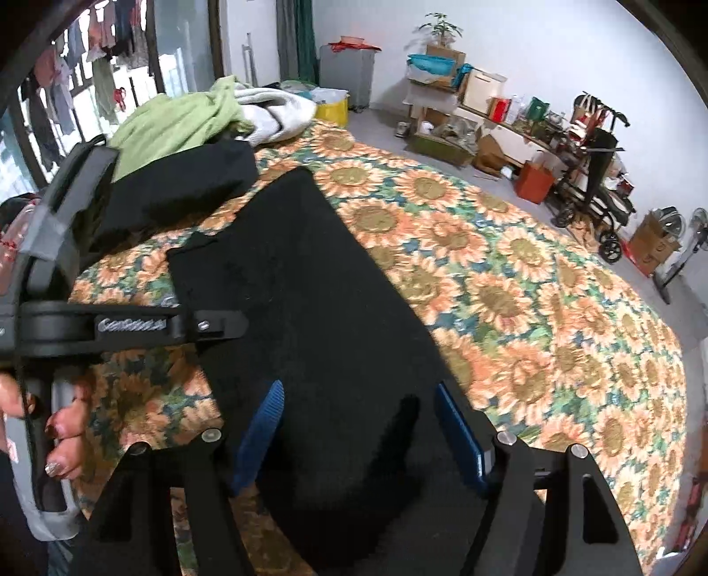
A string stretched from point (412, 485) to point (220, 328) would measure 15.0 cm.
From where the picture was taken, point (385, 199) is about 27.0 cm away.
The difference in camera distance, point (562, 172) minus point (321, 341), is 103.2 cm.
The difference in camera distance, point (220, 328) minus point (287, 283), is -3.0 cm.
